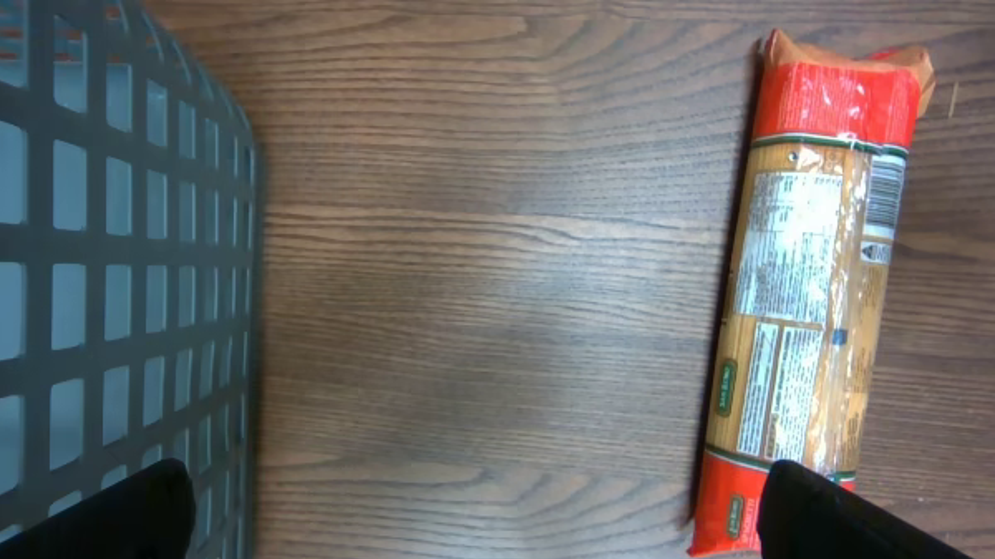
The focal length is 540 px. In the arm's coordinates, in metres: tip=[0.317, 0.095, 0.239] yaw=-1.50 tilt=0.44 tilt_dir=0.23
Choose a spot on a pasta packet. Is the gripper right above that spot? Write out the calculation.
Pasta packet: pixel (841, 105)
Spot straight below the gripper: (495, 346)
Gap right in the picture: about 0.187 m
Gap up in the picture: about 0.139 m
Picture right, in the arm's axes = (cos(yaw), sin(yaw)) = (cos(-1.50), sin(-1.50)) = (0.071, -0.997)
Picture up, in the arm's axes = (-sin(yaw), cos(yaw)) = (0.997, 0.071)
Move = gap right * picture right + gap up * picture up = 0.187 * (0.071, -0.997) + 0.139 * (0.997, 0.071) = (0.152, -0.177) m
Goal = tip + move = (0.317, 0.095) + (0.152, -0.177) = (0.469, -0.082) m
Length of the move = sqrt(0.152^2 + (-0.177)^2) = 0.233 m
Lined up (within 0.02 m)? 0.233 >= 0.02, so no
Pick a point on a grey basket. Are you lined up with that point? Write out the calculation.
Grey basket: pixel (97, 208)
Spot straight below the gripper: (495, 346)
Gap right in the picture: about -0.139 m
Gap up in the picture: about 0.064 m
Picture right, in the arm's axes = (cos(yaw), sin(yaw)) = (cos(-1.50), sin(-1.50)) = (0.071, -0.997)
Picture up, in the arm's axes = (-sin(yaw), cos(yaw)) = (0.997, 0.071)
Move = gap right * picture right + gap up * picture up = -0.139 * (0.071, -0.997) + 0.064 * (0.997, 0.071) = (0.054, 0.143) m
Goal = tip + move = (0.317, 0.095) + (0.054, 0.143) = (0.371, 0.238) m
Length of the move = sqrt(0.054^2 + 0.143^2) = 0.153 m
Lined up (within 0.02 m)? 0.153 >= 0.02, so no
